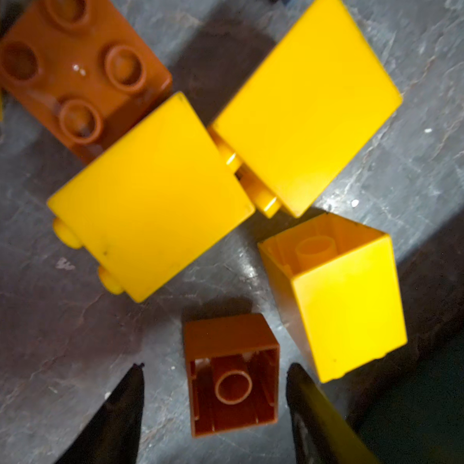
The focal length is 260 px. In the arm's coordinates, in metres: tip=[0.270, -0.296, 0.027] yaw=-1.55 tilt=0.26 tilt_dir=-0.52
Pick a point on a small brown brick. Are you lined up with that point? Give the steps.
Small brown brick: pixel (230, 374)
Where the gripper would land: (213, 381)
Offset right in the picture ≈ 0.006 m
Offset up in the picture ≈ 0.004 m
Picture right, in the arm's axes = (cos(yaw), sin(yaw)) = (cos(-1.55), sin(-1.55)) = (0.021, -1.000)
Picture up, in the arm's axes = (-sin(yaw), cos(yaw)) = (1.000, 0.021)
Move = offset right * picture right + offset up * picture up = 0.006 * (0.021, -1.000) + 0.004 * (1.000, 0.021) = (0.004, -0.006) m
Target = tip + move = (0.270, -0.296) + (0.004, -0.006) = (0.274, -0.302) m
Distance to move = sqrt(0.004^2 + (-0.006)^2) = 0.007 m
Lined up (within 0.02 m)? 0.007 < 0.02, so yes
